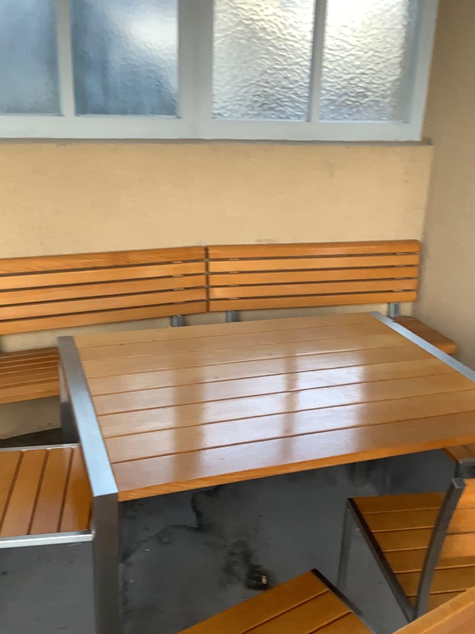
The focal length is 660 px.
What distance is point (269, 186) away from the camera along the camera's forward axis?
305 cm

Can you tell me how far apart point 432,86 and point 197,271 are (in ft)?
4.62

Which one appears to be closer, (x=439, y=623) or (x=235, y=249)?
(x=439, y=623)

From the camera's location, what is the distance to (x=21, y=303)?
8.99ft

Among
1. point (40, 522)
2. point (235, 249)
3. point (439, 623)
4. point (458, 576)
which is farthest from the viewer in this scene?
point (235, 249)

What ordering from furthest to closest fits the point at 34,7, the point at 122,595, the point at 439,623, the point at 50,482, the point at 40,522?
1. the point at 34,7
2. the point at 122,595
3. the point at 50,482
4. the point at 40,522
5. the point at 439,623

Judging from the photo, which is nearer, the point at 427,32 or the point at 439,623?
the point at 439,623

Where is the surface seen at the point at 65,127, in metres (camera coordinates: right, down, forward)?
(-0.70, -0.77, 2.70)

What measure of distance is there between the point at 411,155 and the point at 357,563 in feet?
6.27

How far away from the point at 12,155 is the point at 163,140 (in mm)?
621

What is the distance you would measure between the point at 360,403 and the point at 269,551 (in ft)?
2.65

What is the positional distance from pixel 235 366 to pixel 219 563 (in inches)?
29.0

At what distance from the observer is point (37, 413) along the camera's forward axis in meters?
2.57

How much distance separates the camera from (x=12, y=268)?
2703 millimetres

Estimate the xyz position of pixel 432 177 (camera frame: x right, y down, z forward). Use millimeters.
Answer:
(943, -672, 3179)

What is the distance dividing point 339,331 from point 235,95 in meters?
1.36

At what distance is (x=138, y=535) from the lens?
93.2 inches

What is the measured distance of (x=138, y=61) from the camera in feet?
9.39

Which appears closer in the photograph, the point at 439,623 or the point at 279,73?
the point at 439,623

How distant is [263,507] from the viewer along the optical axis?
2.55 meters

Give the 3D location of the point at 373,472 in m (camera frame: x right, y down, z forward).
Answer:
(0.56, 0.64, 2.73)

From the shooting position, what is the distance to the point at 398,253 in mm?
3261

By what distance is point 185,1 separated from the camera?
111 inches
